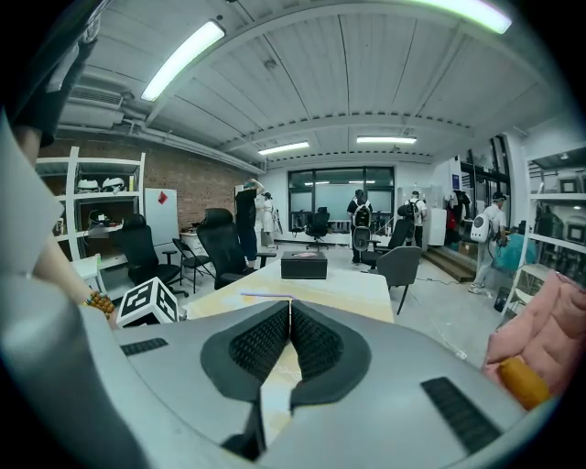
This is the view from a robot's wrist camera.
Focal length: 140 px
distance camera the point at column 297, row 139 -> Approx. 319.2 centimetres.
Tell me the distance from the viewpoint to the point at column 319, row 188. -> Approx. 458.6 centimetres.
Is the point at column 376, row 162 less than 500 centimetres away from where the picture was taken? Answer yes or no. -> Yes.
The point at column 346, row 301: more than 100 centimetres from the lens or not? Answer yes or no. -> No.
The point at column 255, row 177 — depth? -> Approx. 506.5 centimetres.
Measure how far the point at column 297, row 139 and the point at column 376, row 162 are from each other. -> Approx. 251.4 centimetres.
